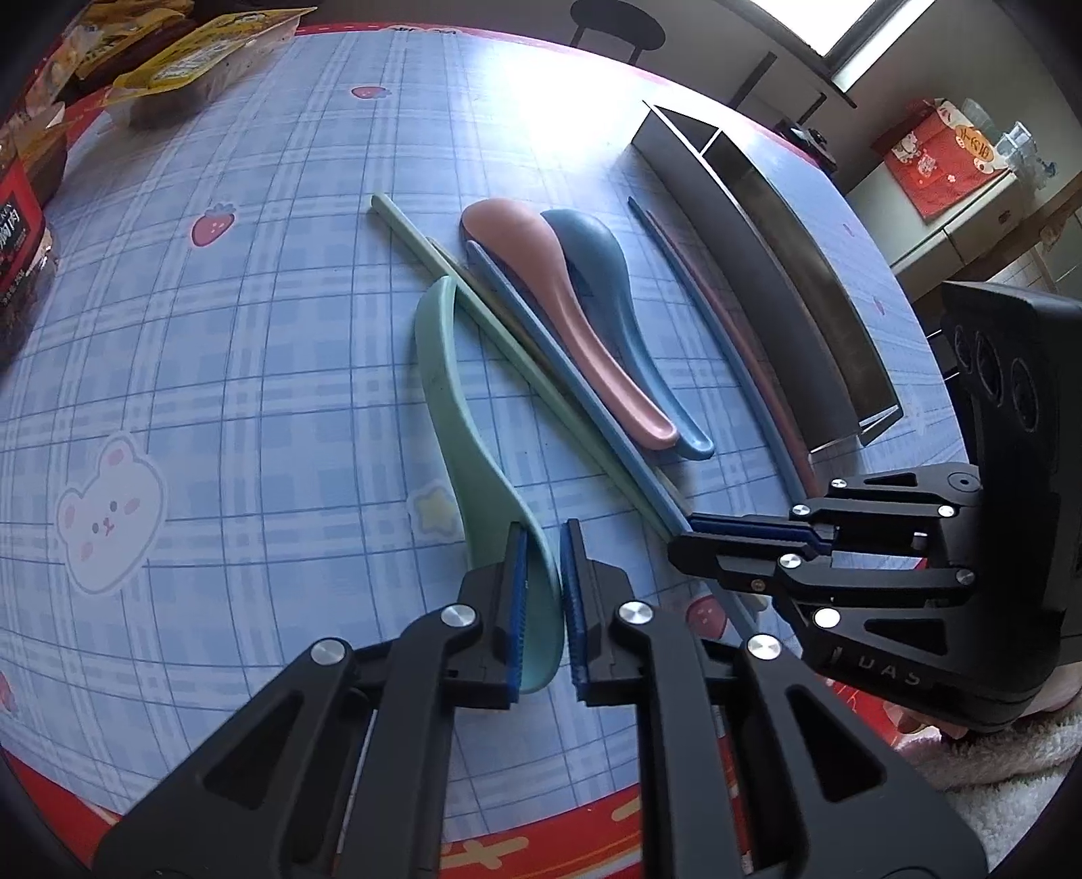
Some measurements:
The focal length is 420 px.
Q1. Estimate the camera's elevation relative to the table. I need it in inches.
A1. 5.4

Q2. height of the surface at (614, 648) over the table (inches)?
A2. 2.5

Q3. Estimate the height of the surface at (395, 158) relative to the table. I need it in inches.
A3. 0.0

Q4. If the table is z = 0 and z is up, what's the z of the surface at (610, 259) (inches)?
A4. 0.7

